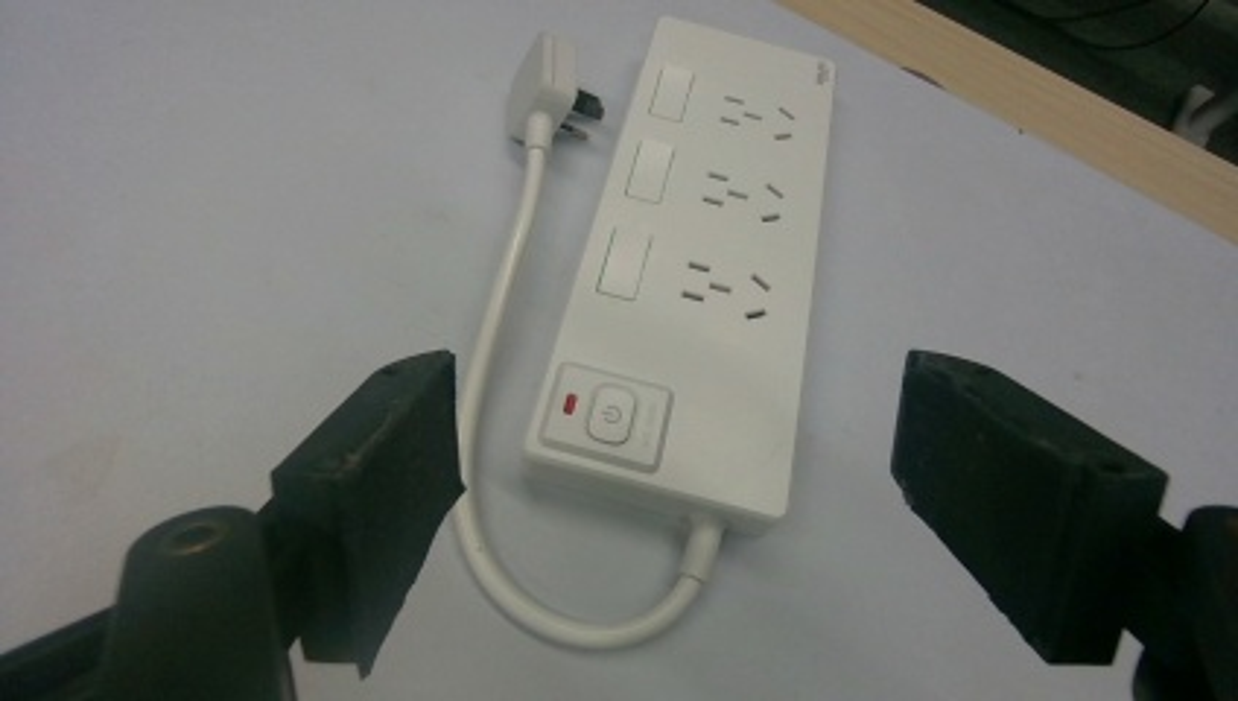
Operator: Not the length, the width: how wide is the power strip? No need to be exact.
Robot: Approximately 8 centimetres
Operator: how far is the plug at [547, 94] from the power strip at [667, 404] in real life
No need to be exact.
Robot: Approximately 13 centimetres
